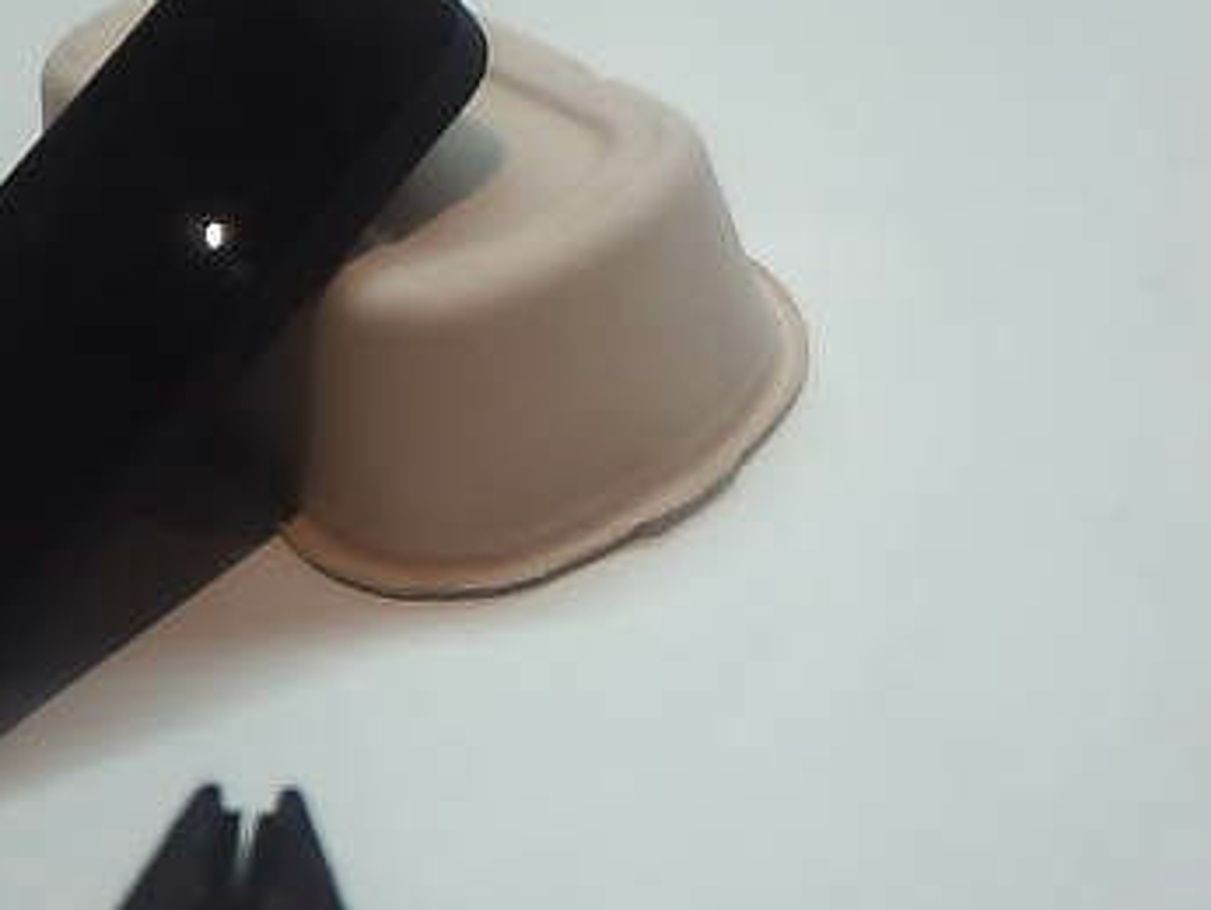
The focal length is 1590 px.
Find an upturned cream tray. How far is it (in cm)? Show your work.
Position in the image: (558, 295)
Edges: (381, 592), (695, 133)
Span in pixels = sqrt((695 - 381)^2 + (592 - 133)^2) = 556 px
Actual span ≈ 10.1 cm
Distance from the camera = focal length * actual span / span in pixels = 1590 * 10.1 / 556 = 28.9 cm
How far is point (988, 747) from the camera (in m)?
0.240
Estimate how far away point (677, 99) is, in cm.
39.5
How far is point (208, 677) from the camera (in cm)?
27.4
